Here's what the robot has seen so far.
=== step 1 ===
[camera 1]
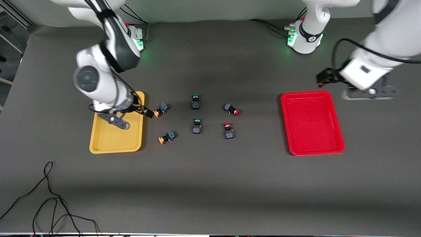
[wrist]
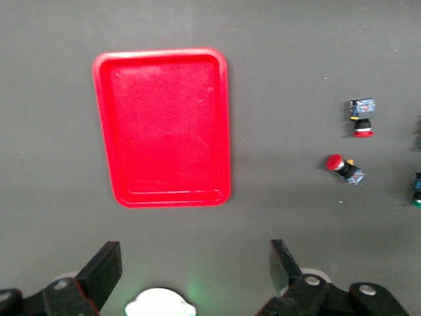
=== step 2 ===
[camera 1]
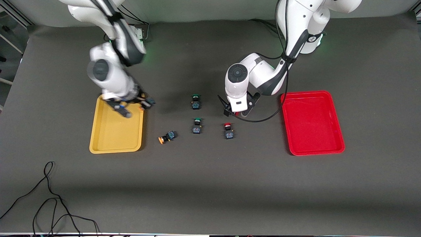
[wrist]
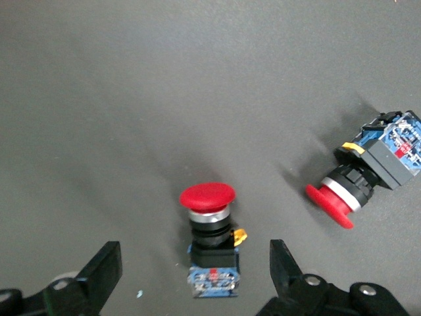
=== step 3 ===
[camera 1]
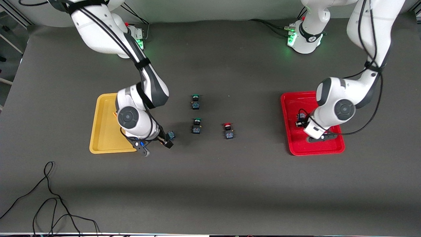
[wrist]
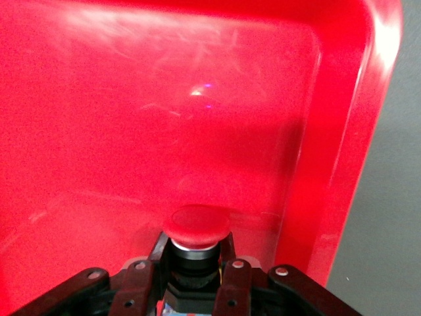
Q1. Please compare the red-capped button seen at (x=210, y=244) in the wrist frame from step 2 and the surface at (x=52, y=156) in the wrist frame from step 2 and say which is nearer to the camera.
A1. The red-capped button seen at (x=210, y=244) in the wrist frame from step 2.

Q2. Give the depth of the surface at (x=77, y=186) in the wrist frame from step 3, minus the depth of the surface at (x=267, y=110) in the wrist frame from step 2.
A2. -24 mm.

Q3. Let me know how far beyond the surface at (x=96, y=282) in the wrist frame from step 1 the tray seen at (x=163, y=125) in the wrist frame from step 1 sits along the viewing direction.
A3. 430 mm.

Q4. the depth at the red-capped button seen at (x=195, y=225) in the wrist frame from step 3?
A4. 140 mm.

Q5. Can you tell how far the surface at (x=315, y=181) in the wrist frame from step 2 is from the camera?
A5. 187 mm.

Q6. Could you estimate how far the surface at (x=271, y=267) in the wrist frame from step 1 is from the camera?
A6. 146 mm.

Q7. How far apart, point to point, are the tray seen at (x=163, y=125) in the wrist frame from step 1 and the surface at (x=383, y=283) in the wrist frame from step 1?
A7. 680 mm.

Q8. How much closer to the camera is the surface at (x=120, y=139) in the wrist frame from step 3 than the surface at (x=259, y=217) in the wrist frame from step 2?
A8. 46 mm.

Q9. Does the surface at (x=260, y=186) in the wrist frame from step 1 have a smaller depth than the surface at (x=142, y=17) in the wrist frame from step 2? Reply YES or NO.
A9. NO.

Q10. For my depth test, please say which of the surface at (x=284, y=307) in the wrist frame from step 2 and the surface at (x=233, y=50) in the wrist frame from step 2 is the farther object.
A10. The surface at (x=233, y=50) in the wrist frame from step 2.

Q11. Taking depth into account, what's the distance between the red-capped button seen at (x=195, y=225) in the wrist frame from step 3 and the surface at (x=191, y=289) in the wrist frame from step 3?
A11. 32 mm.

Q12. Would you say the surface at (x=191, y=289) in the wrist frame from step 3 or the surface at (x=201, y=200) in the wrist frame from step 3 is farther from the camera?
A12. The surface at (x=201, y=200) in the wrist frame from step 3.

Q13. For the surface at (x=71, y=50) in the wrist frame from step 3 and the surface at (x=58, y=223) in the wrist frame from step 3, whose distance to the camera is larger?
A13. The surface at (x=58, y=223) in the wrist frame from step 3.

